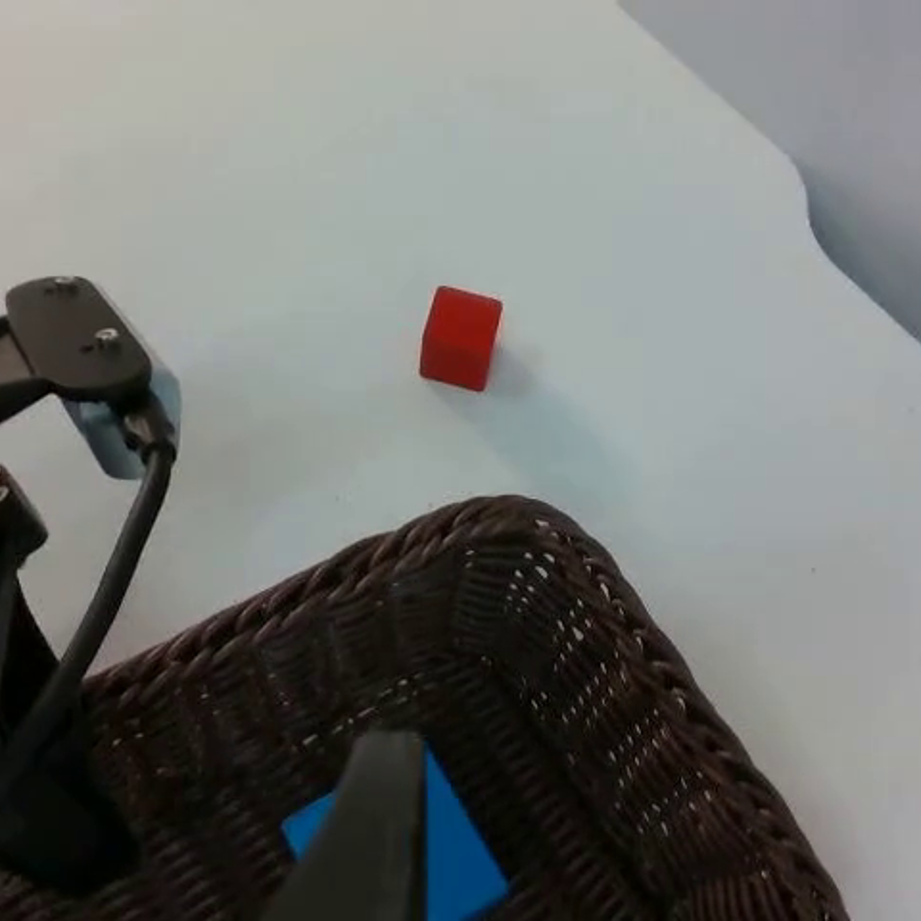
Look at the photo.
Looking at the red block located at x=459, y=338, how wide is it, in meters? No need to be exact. 0.03
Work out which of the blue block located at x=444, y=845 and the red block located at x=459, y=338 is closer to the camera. blue block
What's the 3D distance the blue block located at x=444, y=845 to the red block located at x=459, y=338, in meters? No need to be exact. 0.21
